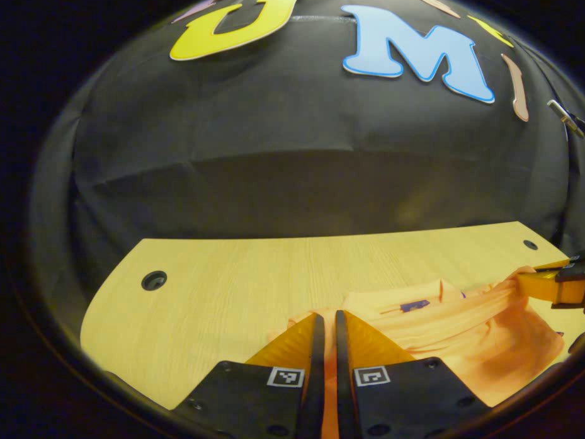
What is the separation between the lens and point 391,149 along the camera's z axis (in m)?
0.312

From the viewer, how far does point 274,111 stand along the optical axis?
0.300 meters

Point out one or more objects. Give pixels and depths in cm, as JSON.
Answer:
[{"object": "shirt", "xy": [480, 330], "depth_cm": 12.4}]

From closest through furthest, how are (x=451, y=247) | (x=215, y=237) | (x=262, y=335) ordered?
(x=262, y=335), (x=451, y=247), (x=215, y=237)

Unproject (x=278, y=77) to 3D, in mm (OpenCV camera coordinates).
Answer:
(-39, -279, 268)

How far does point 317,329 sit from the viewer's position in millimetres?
115

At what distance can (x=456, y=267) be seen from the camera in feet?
0.854

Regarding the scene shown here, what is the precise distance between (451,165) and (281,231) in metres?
0.398

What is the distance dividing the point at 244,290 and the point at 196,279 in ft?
0.307

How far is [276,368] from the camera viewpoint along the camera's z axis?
0.067m

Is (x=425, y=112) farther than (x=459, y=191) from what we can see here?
No

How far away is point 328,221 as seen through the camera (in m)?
0.390

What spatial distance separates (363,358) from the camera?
0.075 metres

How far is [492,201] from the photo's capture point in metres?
0.340

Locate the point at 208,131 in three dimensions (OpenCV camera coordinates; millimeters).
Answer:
(-163, -182, 320)

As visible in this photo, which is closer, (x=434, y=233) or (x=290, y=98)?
(x=290, y=98)

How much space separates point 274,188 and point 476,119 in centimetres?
48.0

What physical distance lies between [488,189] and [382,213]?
1.064 ft
